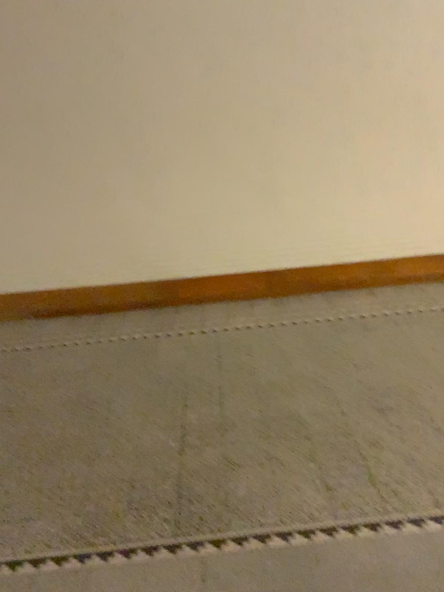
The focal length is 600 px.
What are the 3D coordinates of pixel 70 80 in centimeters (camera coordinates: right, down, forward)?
(-105, -149, 426)

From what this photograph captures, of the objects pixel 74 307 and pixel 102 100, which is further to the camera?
pixel 74 307

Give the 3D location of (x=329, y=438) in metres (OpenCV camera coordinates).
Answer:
(0.51, 0.67, 2.82)

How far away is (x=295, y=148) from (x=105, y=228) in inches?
60.6

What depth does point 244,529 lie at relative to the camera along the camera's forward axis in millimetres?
2256

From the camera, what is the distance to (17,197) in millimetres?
4506

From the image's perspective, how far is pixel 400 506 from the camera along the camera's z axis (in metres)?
2.29

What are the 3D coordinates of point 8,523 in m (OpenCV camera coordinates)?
(-0.86, 0.92, 2.43)

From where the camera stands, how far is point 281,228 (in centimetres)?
462

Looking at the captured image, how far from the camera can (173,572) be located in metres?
2.08

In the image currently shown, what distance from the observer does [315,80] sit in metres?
4.28

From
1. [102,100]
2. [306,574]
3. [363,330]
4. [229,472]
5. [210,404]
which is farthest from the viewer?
[102,100]

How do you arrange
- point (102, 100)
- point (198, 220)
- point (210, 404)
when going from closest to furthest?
point (210, 404) → point (102, 100) → point (198, 220)

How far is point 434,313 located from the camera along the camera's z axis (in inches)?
166

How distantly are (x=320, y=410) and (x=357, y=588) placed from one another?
48.1 inches

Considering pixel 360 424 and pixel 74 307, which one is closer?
pixel 360 424

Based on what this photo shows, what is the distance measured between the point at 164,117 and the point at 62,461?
2.57 metres

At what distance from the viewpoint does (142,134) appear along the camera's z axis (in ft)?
14.4

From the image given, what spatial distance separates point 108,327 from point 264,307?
3.91 feet

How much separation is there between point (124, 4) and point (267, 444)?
308 cm

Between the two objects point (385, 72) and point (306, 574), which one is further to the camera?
point (385, 72)

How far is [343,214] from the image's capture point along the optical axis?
459cm

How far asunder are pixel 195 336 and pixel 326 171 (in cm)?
156
